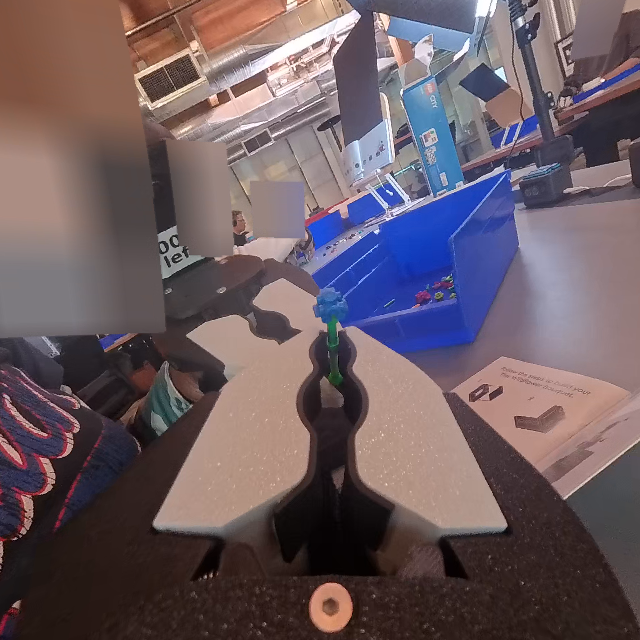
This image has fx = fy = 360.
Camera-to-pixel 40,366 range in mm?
289
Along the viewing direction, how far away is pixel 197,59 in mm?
4292
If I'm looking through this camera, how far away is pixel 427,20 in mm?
813
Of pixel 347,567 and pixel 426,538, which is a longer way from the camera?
pixel 347,567
